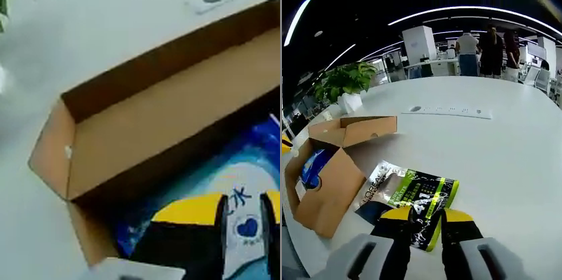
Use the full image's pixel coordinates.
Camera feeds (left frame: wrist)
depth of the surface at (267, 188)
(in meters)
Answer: around 0.191 m
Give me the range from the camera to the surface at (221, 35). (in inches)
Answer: around 12.5 in
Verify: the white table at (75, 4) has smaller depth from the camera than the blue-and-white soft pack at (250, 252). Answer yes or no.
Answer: no
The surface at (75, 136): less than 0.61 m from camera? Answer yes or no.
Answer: yes
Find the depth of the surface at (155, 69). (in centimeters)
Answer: around 32.5 cm
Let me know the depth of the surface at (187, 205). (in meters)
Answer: around 0.106 m
